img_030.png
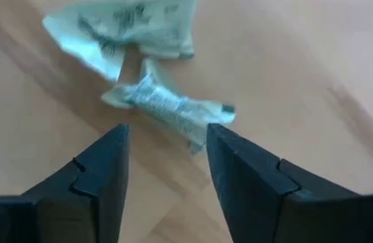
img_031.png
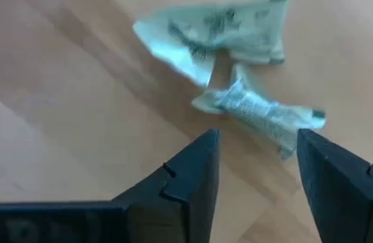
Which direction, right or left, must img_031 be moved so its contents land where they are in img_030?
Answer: Left.
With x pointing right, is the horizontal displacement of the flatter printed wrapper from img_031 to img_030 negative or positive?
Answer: Negative.
